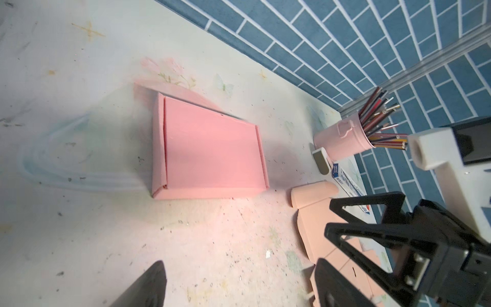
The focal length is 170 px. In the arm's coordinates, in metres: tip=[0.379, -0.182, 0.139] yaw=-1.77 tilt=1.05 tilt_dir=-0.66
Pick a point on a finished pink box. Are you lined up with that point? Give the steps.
Finished pink box: at (208, 156)
Spot straight below the gripper: (164, 260)
Offset right in the picture ≈ 0.021 m
Offset up in the picture ≈ 0.107 m
Picture right, in the arm's axes = (cos(yaw), sin(yaw)) = (cos(-1.77), sin(-1.77)) = (-0.198, -0.980)
Picture up, in the arm's axes = (-sin(yaw), cos(yaw)) = (0.980, -0.198)
Move = offset right * picture right + offset up * picture up = 0.021 * (-0.198, -0.980) + 0.107 * (0.980, -0.198) = (0.101, -0.042) m
Goal = tip + move = (0.379, -0.182) + (0.101, -0.042) = (0.480, -0.224) m
Length of the move = sqrt(0.101^2 + (-0.042)^2) = 0.109 m
Lined up (within 0.02 m)? 0.109 >= 0.02, so no
